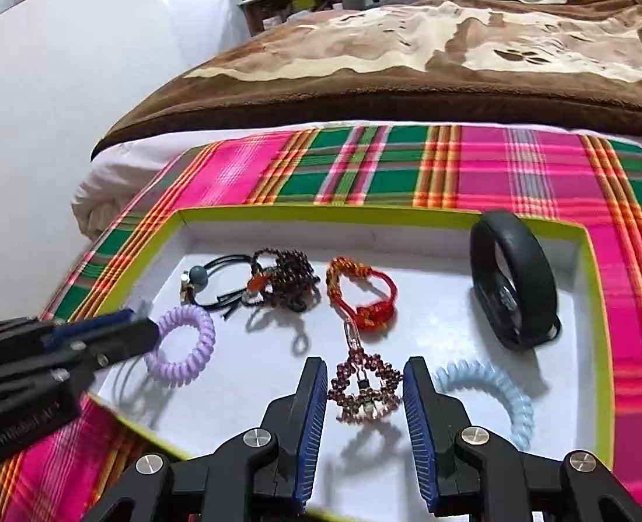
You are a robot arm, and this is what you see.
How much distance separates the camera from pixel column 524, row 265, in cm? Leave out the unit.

12.0

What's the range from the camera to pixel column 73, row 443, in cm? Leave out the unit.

17.6

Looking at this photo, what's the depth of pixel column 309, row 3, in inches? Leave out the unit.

78.9

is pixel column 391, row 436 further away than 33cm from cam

No

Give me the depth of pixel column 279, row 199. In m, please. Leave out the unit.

0.289

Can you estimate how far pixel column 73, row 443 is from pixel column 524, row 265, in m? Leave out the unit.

0.279

